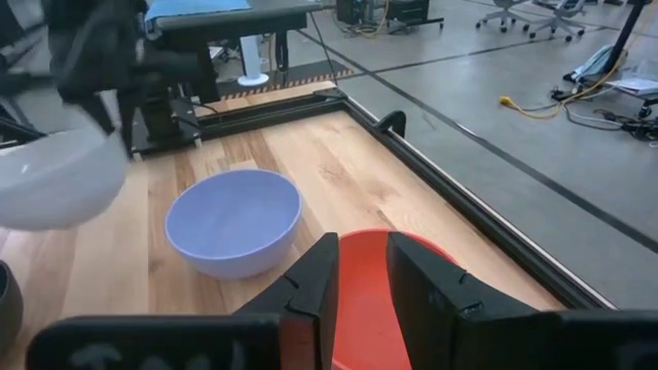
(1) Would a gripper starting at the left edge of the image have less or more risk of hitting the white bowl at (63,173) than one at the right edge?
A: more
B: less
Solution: A: more
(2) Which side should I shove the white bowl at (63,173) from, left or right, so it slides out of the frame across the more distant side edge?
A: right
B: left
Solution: B: left
